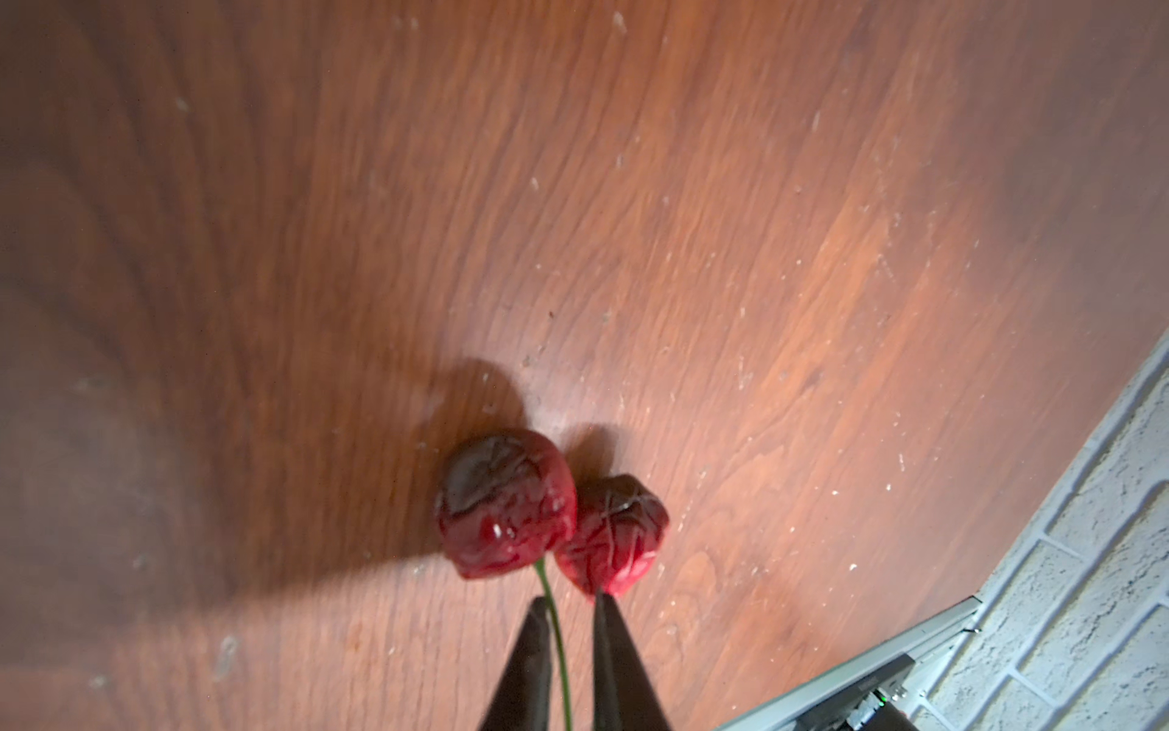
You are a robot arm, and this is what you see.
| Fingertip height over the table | 2.5 centimetres |
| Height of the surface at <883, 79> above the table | 0.0 centimetres |
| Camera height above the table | 8.0 centimetres |
